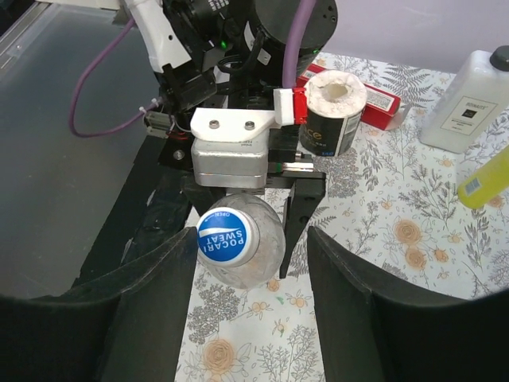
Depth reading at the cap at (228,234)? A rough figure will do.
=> 0.15 m
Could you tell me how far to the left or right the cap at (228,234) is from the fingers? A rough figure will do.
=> left by 0.01 m
